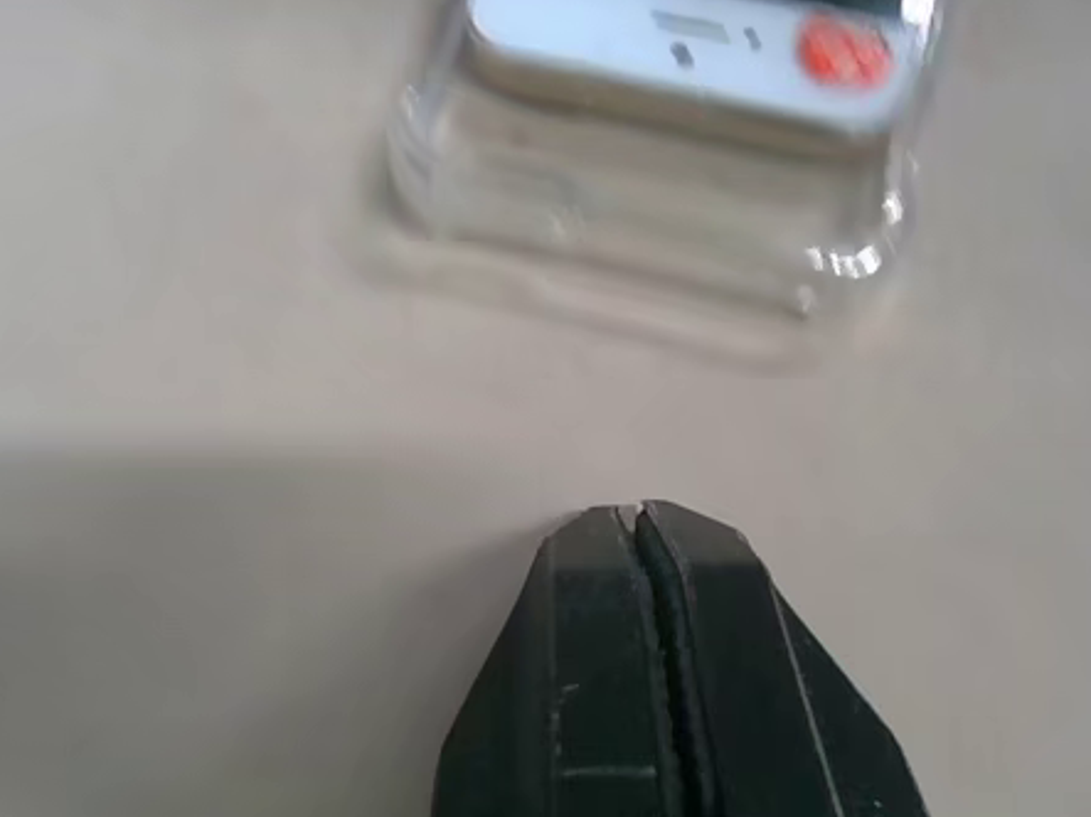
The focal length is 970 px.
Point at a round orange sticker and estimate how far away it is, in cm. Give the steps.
Location: (843, 55)
Opposite edges: (798, 43), (889, 66)
Span in the image = sqrt((889 - 798)^2 + (66 - 43)^2) = 94 px
Physical span: about 1.1 cm
Distance from the camera = focal length * physical span / span in the image = 970 * 1.1 / 94 = 11.4 cm
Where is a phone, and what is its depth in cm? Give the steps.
Location: (762, 23)
Opposite edges: (469, 25), (937, 25)
Span in the image = 937 - 469 = 468 px
Physical span: about 5.7 cm
Distance from the camera = focal length * physical span / span in the image = 970 * 5.7 / 468 = 11.8 cm
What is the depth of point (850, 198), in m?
0.11
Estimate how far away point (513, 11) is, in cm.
11.8
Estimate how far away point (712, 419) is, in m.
0.11
